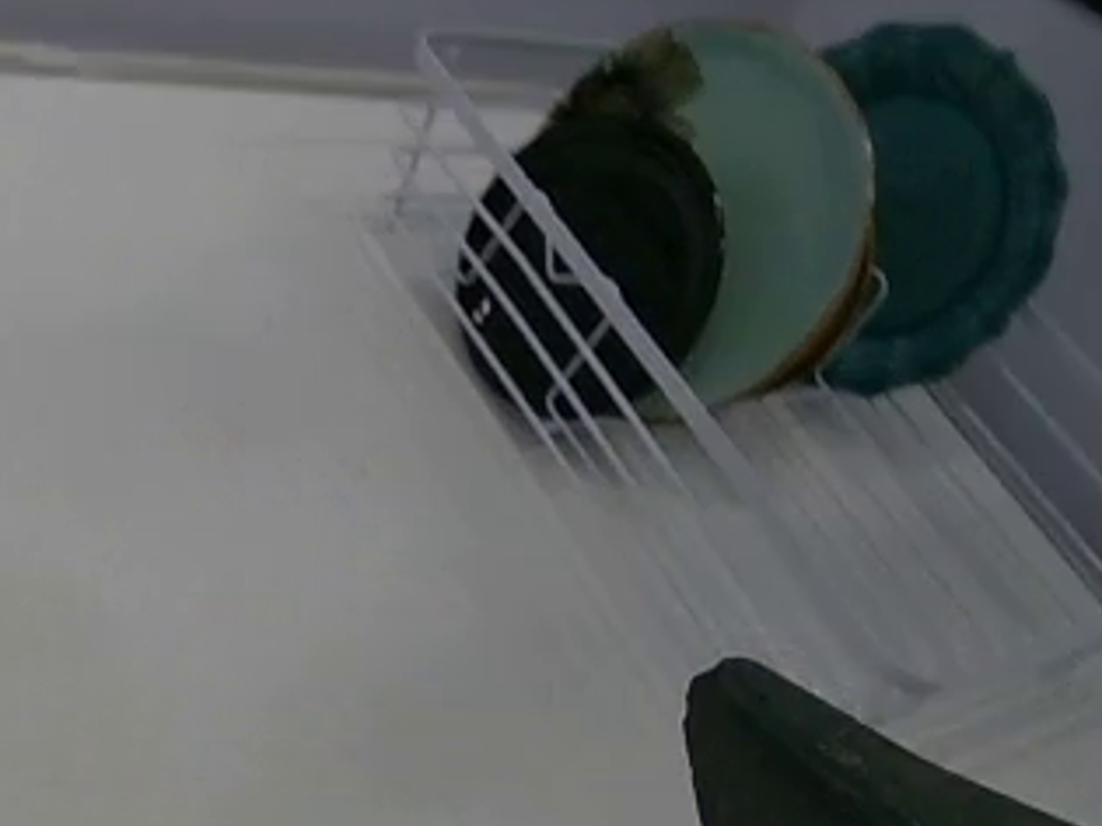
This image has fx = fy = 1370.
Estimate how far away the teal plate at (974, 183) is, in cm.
73.6
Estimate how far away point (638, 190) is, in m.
0.643
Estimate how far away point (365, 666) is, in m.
0.555
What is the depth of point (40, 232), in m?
0.647
